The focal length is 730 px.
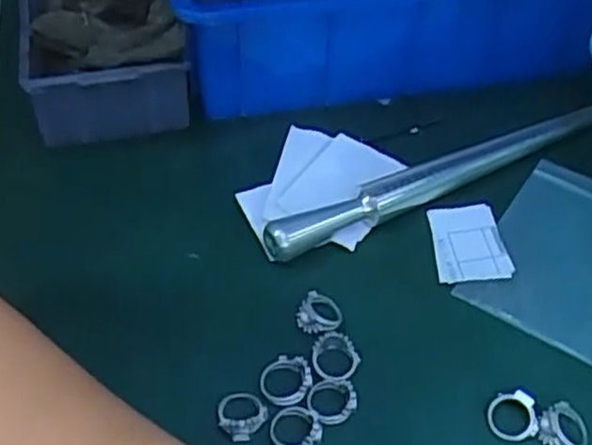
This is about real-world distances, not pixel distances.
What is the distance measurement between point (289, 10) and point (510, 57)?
141mm

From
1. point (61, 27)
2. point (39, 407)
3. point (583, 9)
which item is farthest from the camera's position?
point (61, 27)

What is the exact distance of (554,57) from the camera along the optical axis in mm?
455

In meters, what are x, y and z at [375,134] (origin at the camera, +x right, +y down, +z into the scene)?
(0.050, -0.056, 0.465)

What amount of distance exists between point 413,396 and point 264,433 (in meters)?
0.07

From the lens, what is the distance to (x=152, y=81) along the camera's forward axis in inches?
17.18

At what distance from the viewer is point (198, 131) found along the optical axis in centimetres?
47.8

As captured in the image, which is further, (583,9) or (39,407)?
(583,9)

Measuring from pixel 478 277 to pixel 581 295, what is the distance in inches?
2.04

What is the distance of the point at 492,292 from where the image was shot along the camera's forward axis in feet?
1.23

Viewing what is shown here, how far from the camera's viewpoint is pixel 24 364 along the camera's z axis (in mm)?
285

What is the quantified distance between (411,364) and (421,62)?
0.20 metres

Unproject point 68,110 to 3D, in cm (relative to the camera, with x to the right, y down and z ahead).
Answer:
(-14.3, -7.0, 45.7)

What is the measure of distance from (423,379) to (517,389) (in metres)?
0.04

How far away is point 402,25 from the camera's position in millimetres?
439

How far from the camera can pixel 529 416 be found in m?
0.32

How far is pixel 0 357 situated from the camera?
0.28m

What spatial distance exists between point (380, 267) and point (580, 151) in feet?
0.50

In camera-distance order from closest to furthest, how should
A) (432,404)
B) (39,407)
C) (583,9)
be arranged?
(39,407)
(432,404)
(583,9)

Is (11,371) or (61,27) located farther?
(61,27)

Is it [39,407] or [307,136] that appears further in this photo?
[307,136]

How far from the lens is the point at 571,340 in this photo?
14.04 inches

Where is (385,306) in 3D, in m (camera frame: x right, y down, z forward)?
(0.045, 0.043, 0.371)
